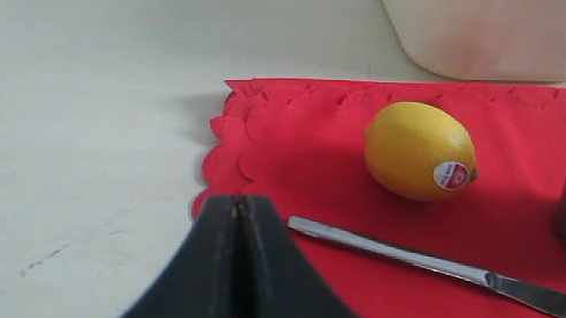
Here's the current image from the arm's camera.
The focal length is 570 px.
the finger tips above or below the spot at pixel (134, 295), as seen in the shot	above
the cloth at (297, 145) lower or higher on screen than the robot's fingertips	higher
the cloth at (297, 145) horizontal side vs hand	right
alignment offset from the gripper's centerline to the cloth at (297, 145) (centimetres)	right 4.1; down 10.7
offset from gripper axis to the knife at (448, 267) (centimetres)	right 11.1; down 12.8
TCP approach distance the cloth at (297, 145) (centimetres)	25.6
